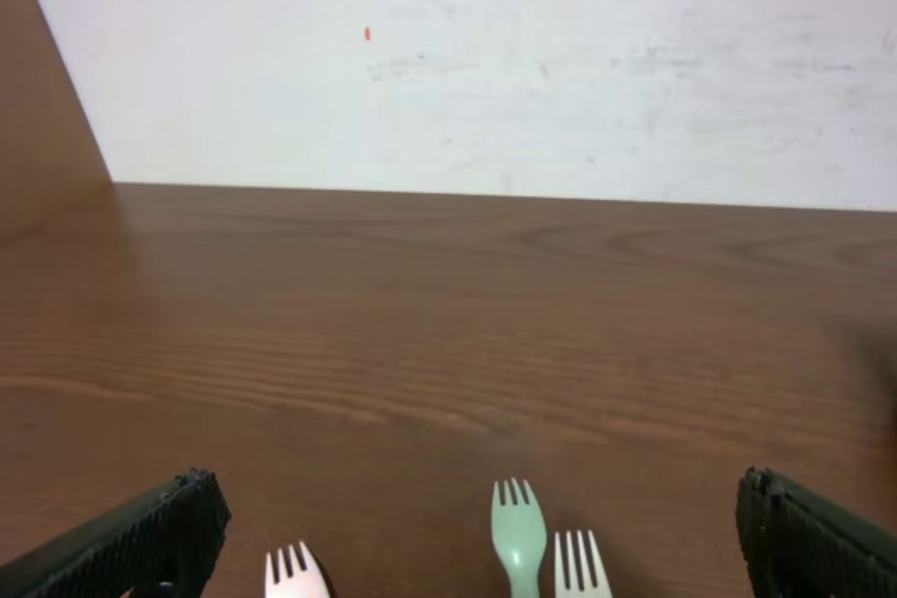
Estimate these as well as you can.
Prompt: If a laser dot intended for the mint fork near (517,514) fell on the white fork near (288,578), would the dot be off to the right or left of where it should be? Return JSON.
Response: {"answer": "left"}

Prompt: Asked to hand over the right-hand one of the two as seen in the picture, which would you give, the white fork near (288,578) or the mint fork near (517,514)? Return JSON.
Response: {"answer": "the mint fork"}

